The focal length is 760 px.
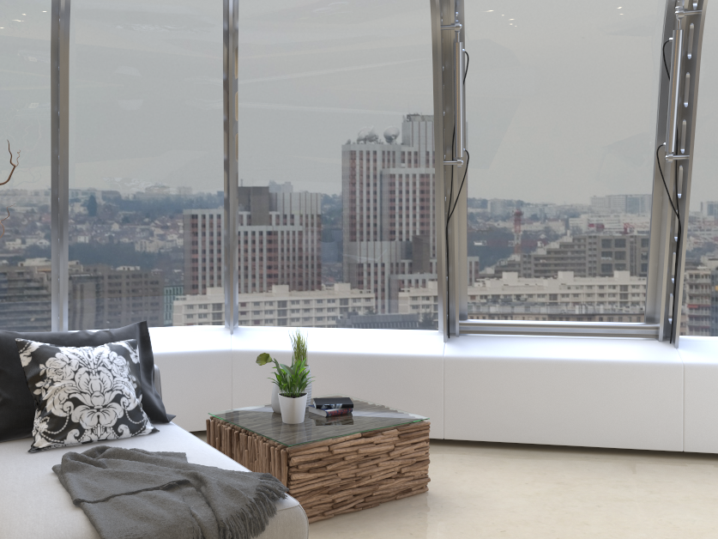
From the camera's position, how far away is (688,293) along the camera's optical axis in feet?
17.8

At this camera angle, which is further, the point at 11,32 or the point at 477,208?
the point at 477,208

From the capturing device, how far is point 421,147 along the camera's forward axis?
539 centimetres

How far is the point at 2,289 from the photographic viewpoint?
5.35 metres

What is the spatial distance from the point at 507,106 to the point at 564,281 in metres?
1.32

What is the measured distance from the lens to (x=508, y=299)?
222 inches

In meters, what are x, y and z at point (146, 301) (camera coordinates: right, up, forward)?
(-1.63, -0.25, 5.77)

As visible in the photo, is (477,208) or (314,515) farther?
(477,208)

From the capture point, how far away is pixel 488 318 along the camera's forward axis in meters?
5.72

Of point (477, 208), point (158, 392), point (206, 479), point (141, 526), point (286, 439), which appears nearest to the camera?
point (141, 526)

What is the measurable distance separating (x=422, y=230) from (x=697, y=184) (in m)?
1.87

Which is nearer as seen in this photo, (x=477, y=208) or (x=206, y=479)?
(x=206, y=479)

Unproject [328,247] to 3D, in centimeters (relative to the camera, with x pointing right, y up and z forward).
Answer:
(-23, 17, 575)

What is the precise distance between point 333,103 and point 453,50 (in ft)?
3.13

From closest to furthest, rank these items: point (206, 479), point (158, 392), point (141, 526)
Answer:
point (141, 526) < point (206, 479) < point (158, 392)

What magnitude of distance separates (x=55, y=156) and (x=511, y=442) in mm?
3693

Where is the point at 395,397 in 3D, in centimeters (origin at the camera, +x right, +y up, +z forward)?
(26, -90, 537)

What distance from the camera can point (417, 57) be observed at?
5197 mm

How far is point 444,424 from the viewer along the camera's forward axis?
5.32 metres

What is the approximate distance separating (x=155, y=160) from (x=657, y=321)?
372cm

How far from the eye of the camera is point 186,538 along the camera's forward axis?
2646 millimetres

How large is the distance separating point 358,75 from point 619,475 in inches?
122

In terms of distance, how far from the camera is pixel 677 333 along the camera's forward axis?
519cm
